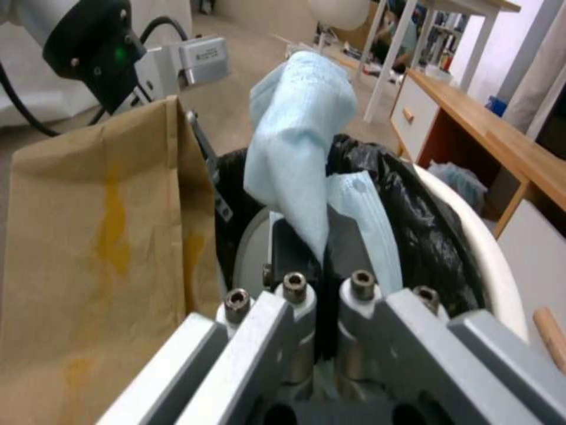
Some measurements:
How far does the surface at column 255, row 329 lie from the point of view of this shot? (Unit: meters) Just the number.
0.071
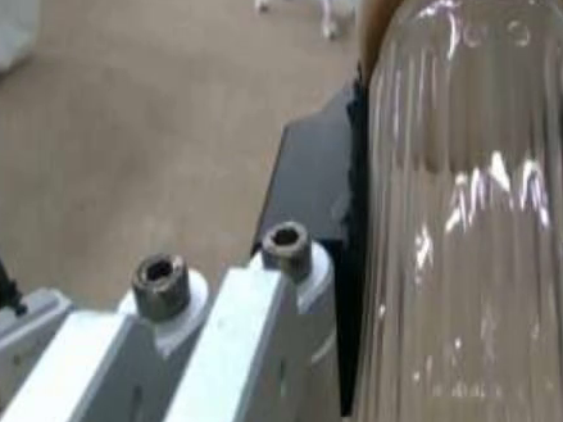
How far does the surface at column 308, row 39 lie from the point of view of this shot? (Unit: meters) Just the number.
2.719
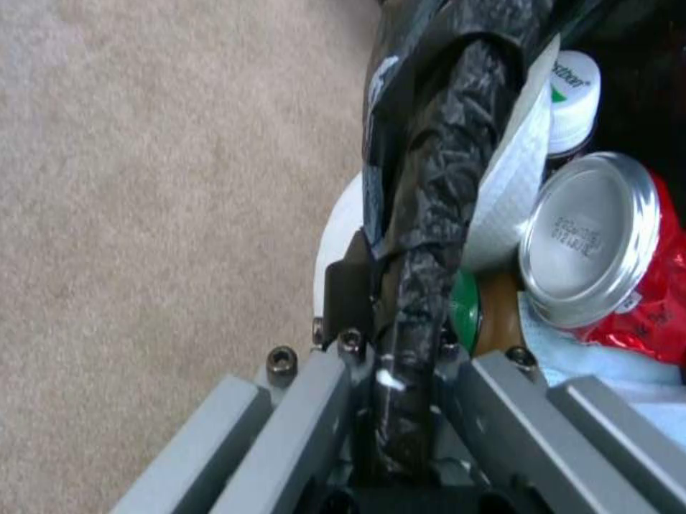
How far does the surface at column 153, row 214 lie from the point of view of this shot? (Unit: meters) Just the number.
0.463
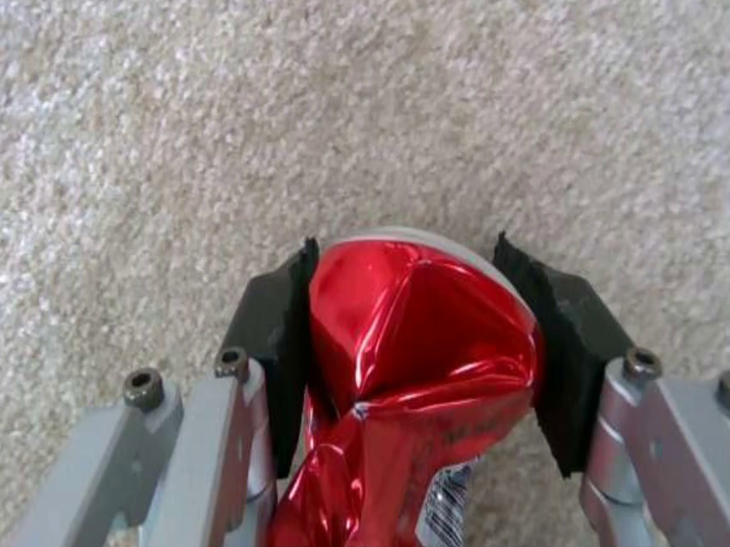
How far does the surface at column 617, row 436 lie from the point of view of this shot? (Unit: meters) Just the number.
0.078
